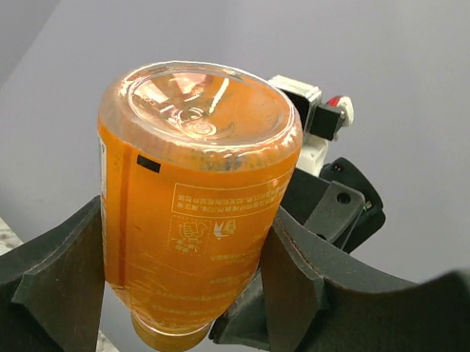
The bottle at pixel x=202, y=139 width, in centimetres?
approximately 5.2 cm
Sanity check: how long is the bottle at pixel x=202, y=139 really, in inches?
approximately 4.3 in
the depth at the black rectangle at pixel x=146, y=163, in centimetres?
approximately 9.1 cm
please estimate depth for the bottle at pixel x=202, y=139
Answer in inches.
approximately 3.7 in
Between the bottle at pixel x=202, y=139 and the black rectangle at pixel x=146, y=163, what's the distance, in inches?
approximately 0.6 in
